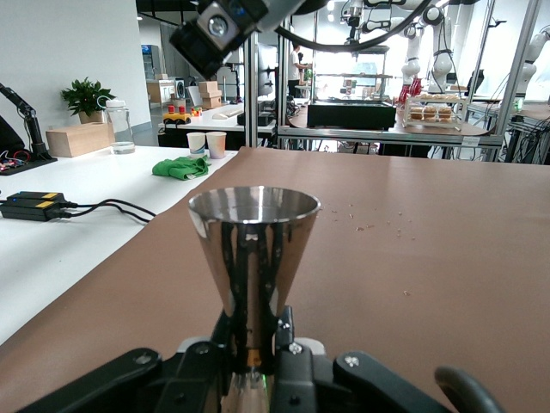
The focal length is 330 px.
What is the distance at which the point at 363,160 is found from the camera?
1.19 m

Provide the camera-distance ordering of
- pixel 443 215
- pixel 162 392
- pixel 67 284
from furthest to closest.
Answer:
pixel 443 215 > pixel 67 284 > pixel 162 392

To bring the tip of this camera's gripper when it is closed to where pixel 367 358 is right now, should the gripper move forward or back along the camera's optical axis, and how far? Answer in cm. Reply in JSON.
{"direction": "back", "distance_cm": 5.2}

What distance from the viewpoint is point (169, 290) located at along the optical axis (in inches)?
18.55

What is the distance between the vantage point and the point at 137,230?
0.67 meters

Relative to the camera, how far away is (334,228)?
2.197ft

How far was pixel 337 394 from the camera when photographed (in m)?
0.11

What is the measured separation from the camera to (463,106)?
1947 mm

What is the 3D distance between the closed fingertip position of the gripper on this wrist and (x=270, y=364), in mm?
36

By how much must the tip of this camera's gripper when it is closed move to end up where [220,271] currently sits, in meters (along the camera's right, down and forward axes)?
(-0.009, -0.042, -0.054)

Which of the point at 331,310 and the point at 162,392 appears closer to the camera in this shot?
the point at 162,392

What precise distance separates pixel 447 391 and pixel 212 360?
0.10 metres

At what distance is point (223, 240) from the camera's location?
0.10 metres

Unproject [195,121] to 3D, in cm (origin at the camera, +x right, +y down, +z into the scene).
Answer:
(-50.2, -54.1, 203.6)

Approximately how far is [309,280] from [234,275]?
0.41 meters

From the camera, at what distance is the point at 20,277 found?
508 millimetres

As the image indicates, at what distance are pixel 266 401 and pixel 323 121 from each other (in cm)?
184.5

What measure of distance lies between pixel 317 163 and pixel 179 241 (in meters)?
0.67

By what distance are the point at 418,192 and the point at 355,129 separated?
1.04m

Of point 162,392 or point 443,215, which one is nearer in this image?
point 162,392

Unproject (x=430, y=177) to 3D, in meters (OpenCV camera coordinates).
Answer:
(0.465, -0.099, 1.006)

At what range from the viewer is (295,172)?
102.9cm

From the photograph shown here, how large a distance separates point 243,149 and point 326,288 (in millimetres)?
917

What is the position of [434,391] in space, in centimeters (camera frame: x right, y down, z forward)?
(15.6, 18.0, 32.8)

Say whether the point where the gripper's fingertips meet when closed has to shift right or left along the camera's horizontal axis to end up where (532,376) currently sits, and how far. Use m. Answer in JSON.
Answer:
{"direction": "right", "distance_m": 0.277}

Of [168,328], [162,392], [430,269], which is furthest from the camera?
[430,269]

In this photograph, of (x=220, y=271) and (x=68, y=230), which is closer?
(x=220, y=271)
